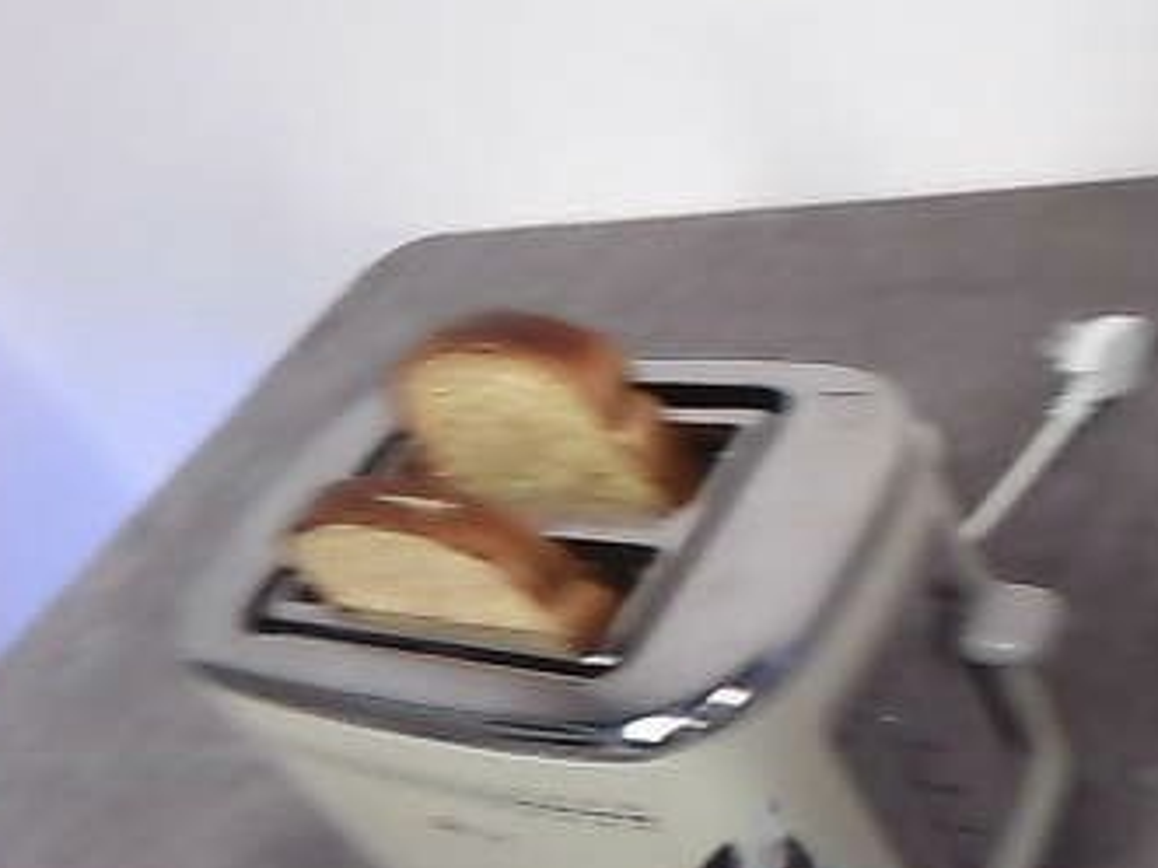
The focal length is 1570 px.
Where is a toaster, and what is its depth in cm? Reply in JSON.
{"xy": [816, 663], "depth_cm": 41.7}
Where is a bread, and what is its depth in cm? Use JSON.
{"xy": [530, 411], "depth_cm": 49.8}
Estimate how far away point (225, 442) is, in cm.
103.2
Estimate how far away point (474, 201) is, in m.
1.096
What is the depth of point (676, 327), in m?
0.910
